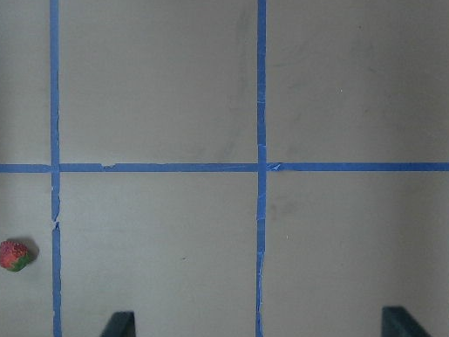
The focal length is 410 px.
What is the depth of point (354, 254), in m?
0.483
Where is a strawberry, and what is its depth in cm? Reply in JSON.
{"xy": [13, 256], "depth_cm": 45.3}
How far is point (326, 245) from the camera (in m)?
0.482
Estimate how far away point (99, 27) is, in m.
0.468
